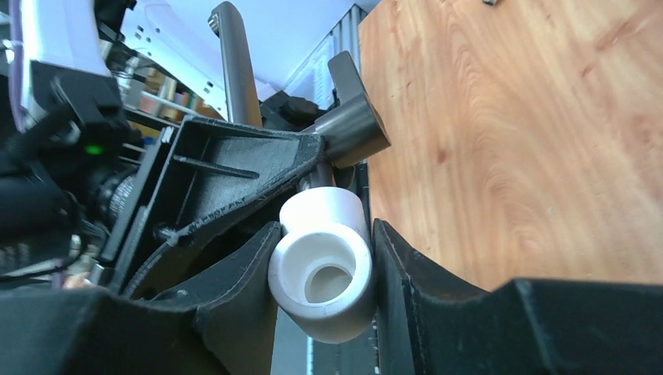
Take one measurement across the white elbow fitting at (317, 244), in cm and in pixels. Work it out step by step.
True size ≈ 5.7 cm
Edge pixels: (312, 189), (326, 342)
Apparent size = √((326 - 312)² + (342 - 189)²) = 154 px
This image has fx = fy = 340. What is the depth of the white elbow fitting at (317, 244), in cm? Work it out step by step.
Depth = focal length · true size / apparent size = 340 · 5.7 / 154 = 12.6 cm
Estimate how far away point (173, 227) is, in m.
0.174
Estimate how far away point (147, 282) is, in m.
0.159
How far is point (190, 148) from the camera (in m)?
0.178
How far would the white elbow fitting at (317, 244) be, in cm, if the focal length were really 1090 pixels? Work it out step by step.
Depth = focal length · true size / apparent size = 1090 · 5.7 / 154 = 40.3 cm
